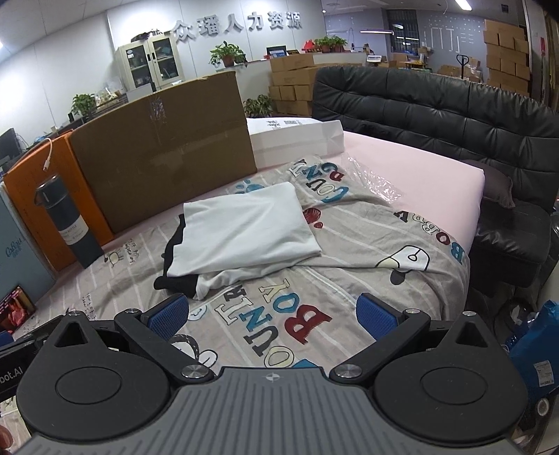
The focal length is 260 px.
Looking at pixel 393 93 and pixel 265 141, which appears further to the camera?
pixel 393 93

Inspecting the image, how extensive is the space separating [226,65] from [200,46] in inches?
62.38

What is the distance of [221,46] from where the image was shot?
2.43m

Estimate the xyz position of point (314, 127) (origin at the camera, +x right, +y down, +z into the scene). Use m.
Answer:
(0.121, -0.292, 0.675)

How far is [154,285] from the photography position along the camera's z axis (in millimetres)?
375

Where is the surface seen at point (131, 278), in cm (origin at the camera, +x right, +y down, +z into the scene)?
(-24.6, 8.0, 41.0)

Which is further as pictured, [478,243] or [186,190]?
[478,243]

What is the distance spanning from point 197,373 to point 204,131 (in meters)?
0.60

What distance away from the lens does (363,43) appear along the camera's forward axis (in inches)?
203.14

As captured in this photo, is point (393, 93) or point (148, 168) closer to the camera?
point (148, 168)

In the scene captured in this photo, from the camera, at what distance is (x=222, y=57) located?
2494 mm

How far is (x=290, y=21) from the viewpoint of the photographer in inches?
162.90

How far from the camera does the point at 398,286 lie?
0.970 feet

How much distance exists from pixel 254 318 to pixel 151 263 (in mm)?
226

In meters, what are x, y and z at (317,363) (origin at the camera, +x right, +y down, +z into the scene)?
(0.051, 0.143, 0.258)

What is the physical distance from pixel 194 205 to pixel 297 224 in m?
0.22

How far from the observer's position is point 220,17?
11.057ft

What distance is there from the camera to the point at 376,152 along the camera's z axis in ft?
2.23

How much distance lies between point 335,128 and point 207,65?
412.4cm

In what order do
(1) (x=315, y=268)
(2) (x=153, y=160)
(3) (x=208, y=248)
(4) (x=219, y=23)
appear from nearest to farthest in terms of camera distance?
(1) (x=315, y=268) → (3) (x=208, y=248) → (2) (x=153, y=160) → (4) (x=219, y=23)

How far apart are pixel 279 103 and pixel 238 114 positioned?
2683mm

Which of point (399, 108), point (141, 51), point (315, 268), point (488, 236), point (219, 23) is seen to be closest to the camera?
point (315, 268)

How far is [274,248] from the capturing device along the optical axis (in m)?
0.39
